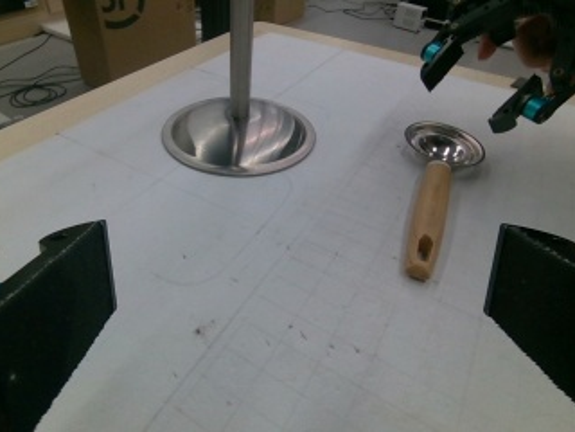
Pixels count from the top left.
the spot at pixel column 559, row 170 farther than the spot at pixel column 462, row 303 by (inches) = 5
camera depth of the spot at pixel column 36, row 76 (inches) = 69
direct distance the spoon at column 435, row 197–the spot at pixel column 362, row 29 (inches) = 113
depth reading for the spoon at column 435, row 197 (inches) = 12
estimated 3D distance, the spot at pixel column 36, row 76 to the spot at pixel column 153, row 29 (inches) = 26
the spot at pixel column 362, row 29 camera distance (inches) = 112
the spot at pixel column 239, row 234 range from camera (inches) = 11
